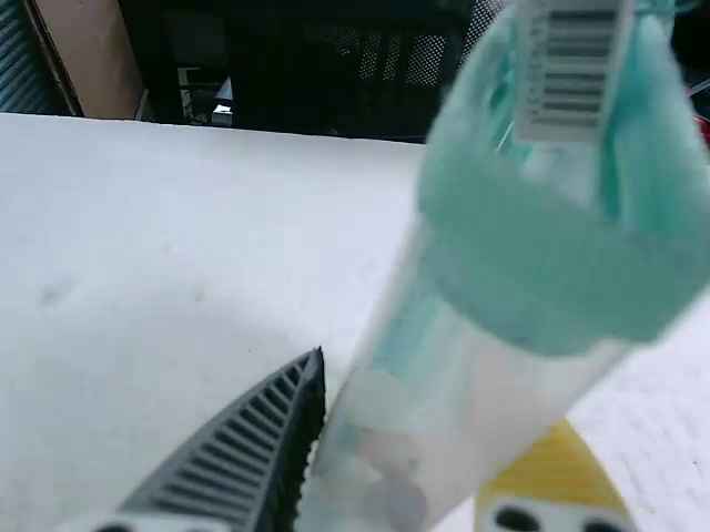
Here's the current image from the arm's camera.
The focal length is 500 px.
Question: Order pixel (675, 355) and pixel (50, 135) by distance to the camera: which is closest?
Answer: pixel (675, 355)

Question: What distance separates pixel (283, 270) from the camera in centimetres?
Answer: 33.0cm

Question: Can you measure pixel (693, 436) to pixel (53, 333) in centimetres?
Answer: 35.7cm

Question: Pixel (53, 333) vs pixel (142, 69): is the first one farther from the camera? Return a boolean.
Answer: false

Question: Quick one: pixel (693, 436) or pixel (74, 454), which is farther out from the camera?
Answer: pixel (693, 436)

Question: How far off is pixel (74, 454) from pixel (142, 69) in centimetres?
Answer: 125.4cm

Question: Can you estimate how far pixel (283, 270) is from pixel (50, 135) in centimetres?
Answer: 23.8cm

